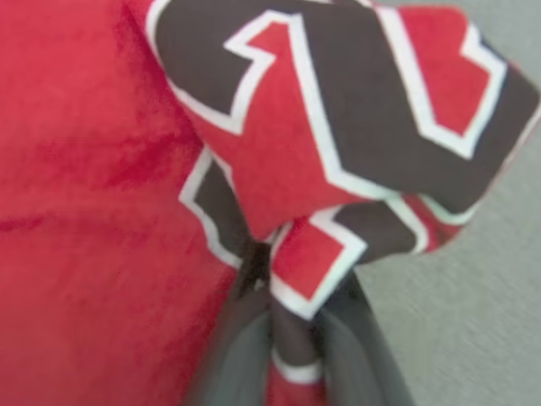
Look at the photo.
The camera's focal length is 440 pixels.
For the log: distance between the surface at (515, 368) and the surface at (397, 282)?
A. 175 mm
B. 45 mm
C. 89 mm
C.
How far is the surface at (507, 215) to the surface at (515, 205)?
8 mm.
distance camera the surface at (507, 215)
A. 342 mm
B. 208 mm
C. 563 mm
B.
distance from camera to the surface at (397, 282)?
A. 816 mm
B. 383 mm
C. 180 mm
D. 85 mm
C.
